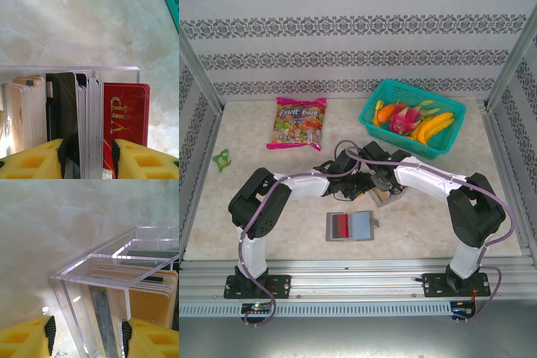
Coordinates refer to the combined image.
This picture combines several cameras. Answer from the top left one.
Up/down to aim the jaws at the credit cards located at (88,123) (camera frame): up
